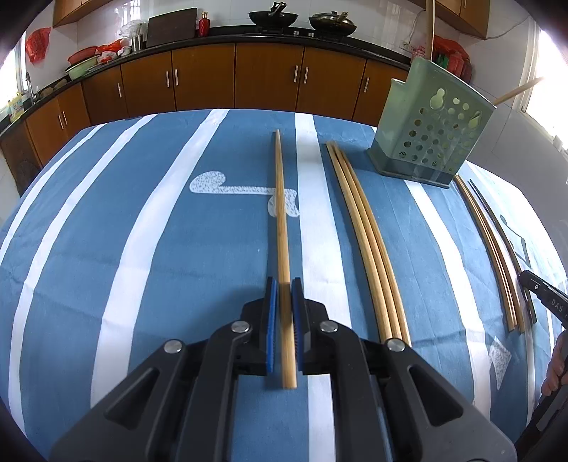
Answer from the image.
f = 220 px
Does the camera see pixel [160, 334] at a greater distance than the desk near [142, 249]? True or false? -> False
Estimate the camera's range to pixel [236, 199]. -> 18.1 cm
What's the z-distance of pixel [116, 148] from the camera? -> 22.7 cm
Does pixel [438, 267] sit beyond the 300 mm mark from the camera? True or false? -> False
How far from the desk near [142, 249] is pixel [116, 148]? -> 20.7 cm
